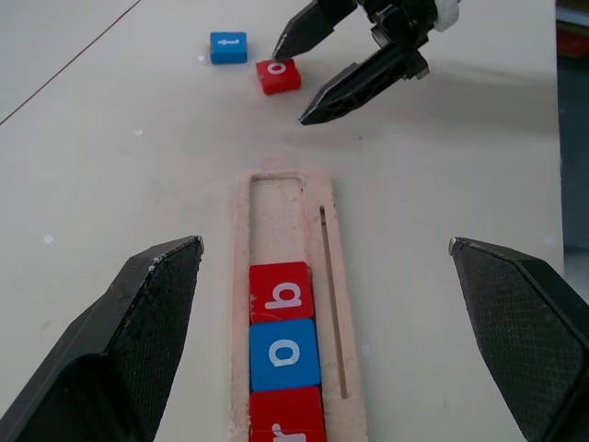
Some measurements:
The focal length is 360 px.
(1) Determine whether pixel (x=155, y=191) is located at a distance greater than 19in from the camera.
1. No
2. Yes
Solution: 1
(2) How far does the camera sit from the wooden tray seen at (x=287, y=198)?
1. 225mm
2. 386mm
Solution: 1
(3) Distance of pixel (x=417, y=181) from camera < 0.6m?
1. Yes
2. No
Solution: 1
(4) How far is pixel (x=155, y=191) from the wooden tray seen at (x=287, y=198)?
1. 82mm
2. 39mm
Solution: 1
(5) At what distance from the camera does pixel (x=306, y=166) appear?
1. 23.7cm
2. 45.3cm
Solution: 1
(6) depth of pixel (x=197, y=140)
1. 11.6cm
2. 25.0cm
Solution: 2
